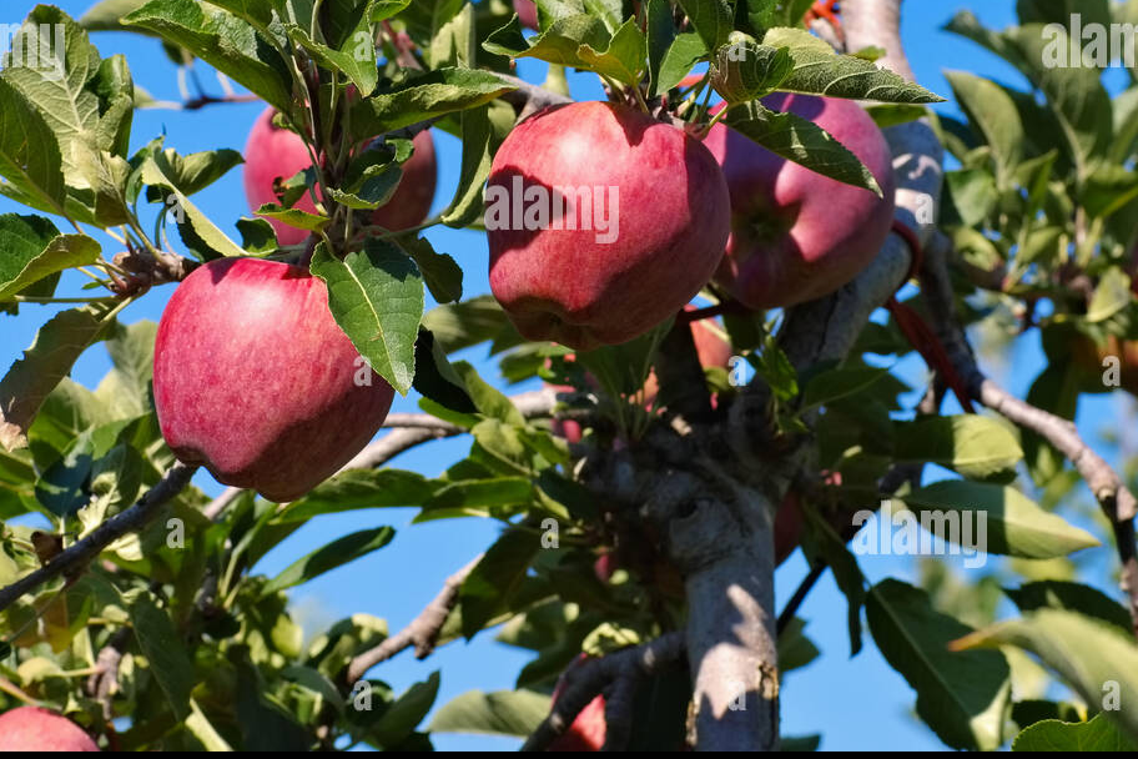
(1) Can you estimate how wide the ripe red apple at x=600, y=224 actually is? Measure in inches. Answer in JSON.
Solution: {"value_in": 2.9}
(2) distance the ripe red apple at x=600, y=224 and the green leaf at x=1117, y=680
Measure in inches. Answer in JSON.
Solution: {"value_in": 8.7}
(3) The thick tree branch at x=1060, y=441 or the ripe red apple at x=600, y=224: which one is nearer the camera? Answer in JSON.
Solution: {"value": "ripe red apple"}
